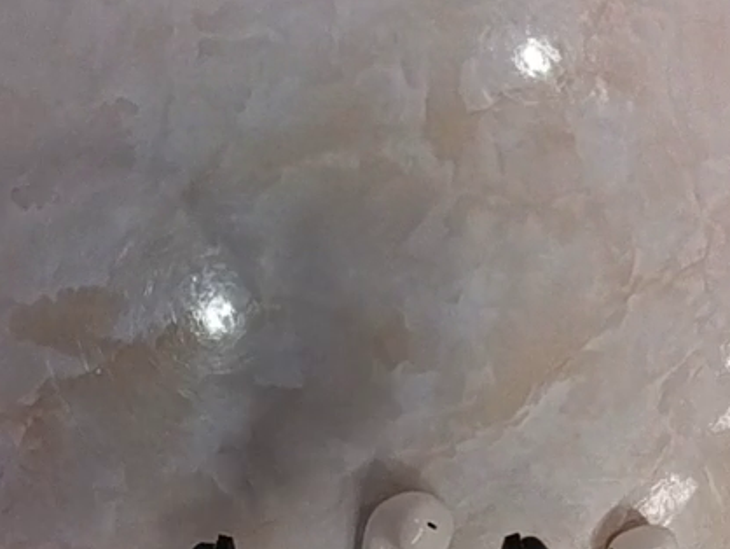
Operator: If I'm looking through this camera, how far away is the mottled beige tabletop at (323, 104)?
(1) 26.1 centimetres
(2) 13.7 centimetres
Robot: 2
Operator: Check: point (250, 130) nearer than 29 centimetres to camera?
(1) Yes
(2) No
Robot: 1
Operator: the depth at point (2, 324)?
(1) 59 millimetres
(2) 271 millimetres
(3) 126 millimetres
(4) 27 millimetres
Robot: 3
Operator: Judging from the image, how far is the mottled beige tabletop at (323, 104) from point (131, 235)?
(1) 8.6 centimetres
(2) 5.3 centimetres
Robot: 2
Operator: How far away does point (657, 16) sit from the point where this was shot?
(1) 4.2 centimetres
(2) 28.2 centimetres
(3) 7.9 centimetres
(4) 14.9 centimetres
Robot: 4
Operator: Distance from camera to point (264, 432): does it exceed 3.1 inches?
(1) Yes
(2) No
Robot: 1
